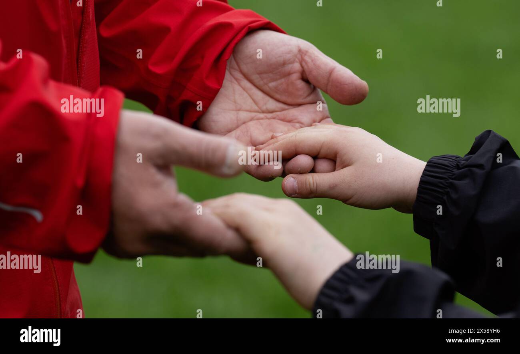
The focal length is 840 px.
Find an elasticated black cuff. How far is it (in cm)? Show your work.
Position in the image: (433, 192)
Edges: (419, 234), (446, 154)
Size in the image = √((446 − 419)² + (234 − 154)²) = 84 px
Real size ≈ 6.5 cm
Depth = focal length × real size / size in the image = 840 × 6.5 / 84 = 65.0 cm
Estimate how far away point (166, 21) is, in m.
0.72
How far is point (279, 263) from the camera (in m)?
0.53
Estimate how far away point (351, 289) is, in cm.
50.6
